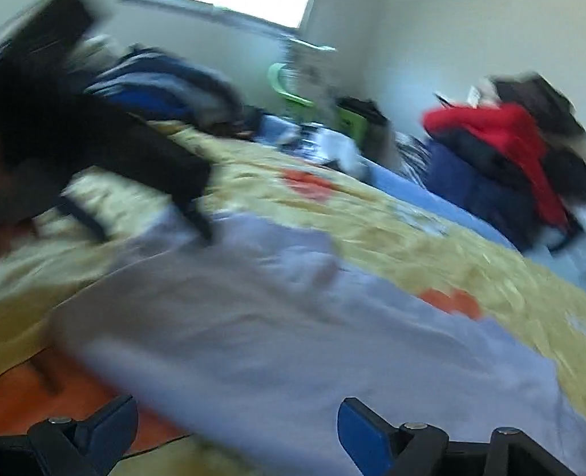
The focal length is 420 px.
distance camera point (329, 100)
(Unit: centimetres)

Close to 222.5 cm.

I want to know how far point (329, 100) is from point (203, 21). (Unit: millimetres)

They're about 785 mm apart.

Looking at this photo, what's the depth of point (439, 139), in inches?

Point (439, 139) sits about 63.1 in away.

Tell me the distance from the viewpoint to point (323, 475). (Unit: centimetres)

16.2 cm.

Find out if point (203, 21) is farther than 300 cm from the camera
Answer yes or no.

no

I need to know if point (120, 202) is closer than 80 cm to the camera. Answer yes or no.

yes

